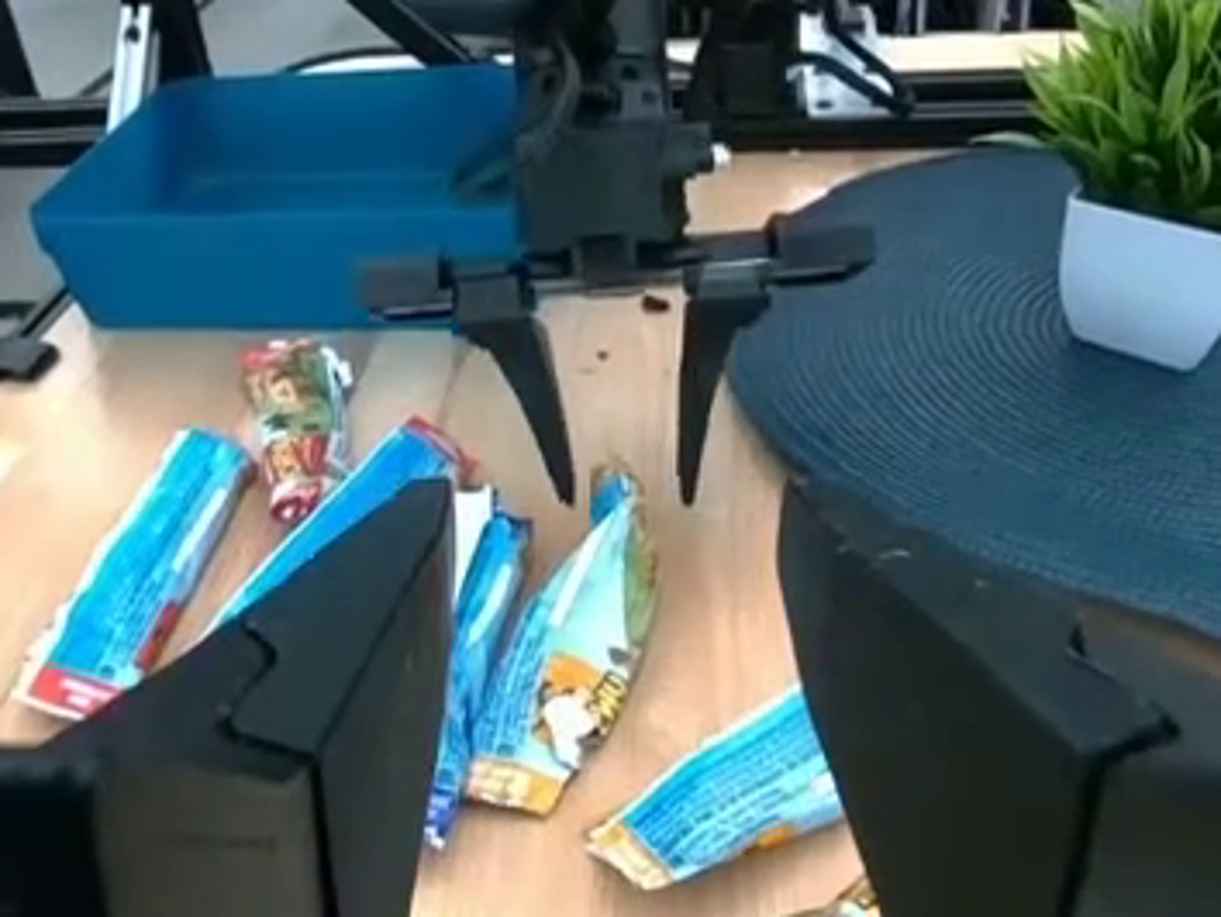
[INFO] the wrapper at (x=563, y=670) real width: 1.6 inches.
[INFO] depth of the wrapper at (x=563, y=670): 13.8 inches.
